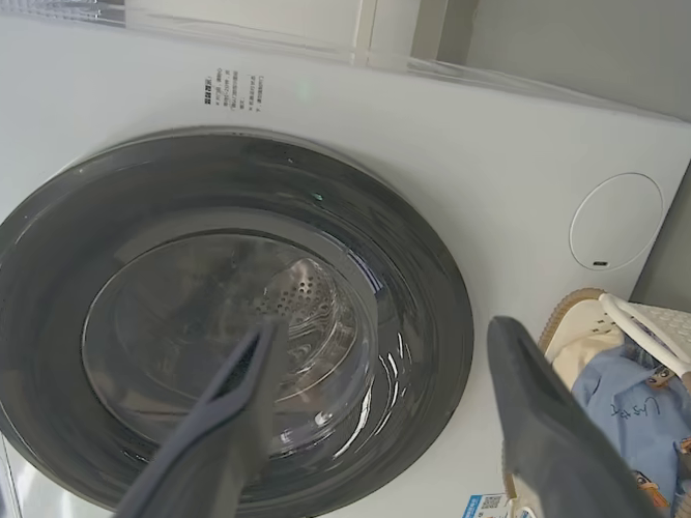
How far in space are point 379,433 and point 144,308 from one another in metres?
0.278

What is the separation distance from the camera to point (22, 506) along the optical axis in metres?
0.593

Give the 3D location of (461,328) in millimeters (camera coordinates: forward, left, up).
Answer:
(486, -109, -65)

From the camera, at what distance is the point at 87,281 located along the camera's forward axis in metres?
0.436

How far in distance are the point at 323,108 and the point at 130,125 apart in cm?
14.9

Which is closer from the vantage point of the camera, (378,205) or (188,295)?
(378,205)

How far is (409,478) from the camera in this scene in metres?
0.648

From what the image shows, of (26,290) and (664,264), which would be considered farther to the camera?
(664,264)

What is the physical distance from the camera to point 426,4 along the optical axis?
3.680 ft

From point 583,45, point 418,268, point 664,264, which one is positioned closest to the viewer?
point 418,268

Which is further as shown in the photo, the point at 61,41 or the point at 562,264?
the point at 562,264

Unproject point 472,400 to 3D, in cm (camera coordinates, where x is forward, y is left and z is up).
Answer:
(59.3, -14.6, -16.2)

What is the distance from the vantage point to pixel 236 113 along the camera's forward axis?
0.403 metres

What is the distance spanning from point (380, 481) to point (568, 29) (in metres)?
0.679

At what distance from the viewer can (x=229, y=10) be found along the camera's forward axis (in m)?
1.110

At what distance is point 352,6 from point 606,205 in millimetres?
855

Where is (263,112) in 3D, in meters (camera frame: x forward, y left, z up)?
(0.405, 0.064, 0.115)

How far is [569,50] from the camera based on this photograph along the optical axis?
0.733 meters

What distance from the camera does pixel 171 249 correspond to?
1.464 feet

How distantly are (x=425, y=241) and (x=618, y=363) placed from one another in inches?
8.45

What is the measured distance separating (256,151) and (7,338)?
26.5 centimetres

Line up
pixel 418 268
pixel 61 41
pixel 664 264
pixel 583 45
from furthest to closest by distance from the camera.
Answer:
pixel 583 45 > pixel 664 264 > pixel 418 268 > pixel 61 41

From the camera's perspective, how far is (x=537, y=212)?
18.87 inches
